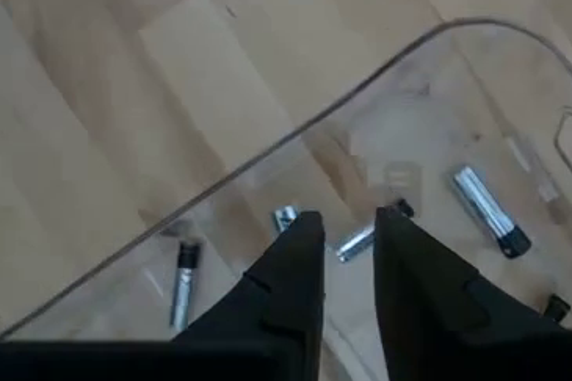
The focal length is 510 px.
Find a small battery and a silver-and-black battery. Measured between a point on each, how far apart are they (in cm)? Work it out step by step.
Small battery: at (488, 214), depth ≈ 24.6 cm
Silver-and-black battery: at (188, 254), depth ≈ 25.1 cm
Gap across the image ≈ 14.7 cm
Depth gap = 25.1 − 24.6 = 0.5 cm
Total distance = √(gap across the image² + depth gap²) = √(14.7² + 0.5²) = 14.7 cm
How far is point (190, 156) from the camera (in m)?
0.262
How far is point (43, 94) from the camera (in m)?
0.266
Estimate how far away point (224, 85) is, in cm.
26.1
